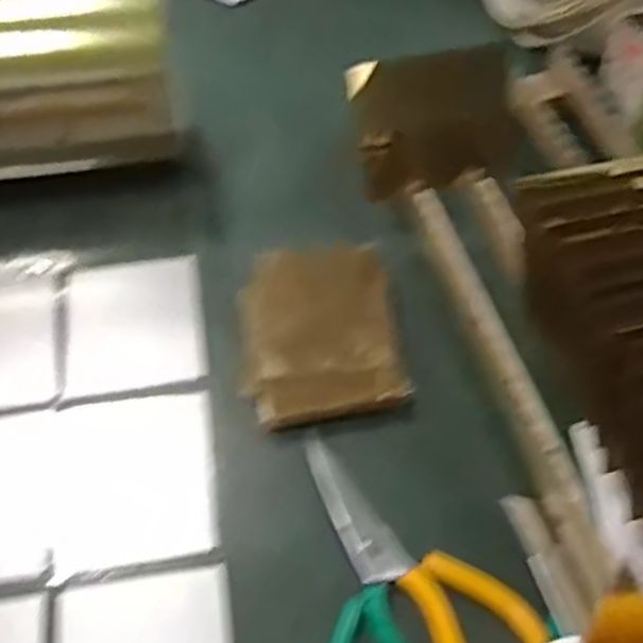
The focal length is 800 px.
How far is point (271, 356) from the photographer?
470 millimetres

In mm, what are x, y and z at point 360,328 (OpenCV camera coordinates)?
(24, 6, 471)

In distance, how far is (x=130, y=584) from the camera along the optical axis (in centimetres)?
39.4

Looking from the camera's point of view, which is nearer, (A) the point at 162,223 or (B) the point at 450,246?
(B) the point at 450,246

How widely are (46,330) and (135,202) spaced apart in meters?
0.121

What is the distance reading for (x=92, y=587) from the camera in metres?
0.393

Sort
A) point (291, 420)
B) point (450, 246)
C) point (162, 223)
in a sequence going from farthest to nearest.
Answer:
1. point (162, 223)
2. point (450, 246)
3. point (291, 420)

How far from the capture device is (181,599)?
0.387 metres

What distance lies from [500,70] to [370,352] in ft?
0.610

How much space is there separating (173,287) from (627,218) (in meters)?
0.276

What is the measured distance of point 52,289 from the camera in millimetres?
530

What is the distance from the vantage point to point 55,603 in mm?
390

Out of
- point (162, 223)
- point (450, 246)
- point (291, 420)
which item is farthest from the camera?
point (162, 223)

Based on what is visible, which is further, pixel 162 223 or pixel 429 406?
pixel 162 223

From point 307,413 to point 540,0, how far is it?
41.7cm

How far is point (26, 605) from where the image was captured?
15.42 inches

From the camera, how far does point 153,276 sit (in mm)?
530

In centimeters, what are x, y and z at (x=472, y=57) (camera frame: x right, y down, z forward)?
(9.1, -15.3, 49.1)

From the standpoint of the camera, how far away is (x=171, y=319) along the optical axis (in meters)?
0.508

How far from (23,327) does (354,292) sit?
0.666 feet

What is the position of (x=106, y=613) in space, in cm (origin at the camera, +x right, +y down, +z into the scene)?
(-10.4, 14.3, 38.4)

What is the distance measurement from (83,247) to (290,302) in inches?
6.34
